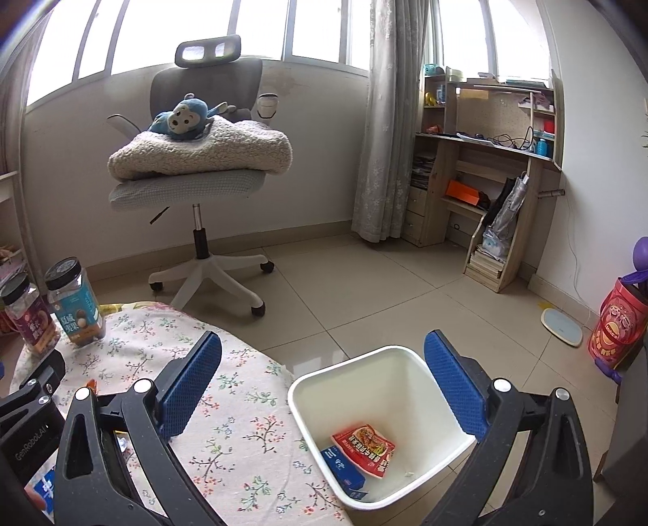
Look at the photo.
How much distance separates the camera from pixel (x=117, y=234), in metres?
Roughly 0.946 meters.

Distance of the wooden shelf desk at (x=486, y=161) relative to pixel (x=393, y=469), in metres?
Roughly 1.600 meters.

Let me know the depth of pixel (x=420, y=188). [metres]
Roughly 1.381 meters.

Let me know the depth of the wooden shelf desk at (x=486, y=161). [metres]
Roughly 1.210 meters.

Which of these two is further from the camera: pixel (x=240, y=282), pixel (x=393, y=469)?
Pixel (x=240, y=282).

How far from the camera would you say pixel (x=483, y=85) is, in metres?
Roughly 1.003 meters.

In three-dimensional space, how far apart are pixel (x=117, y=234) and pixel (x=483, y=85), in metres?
Roughly 2.252 meters.

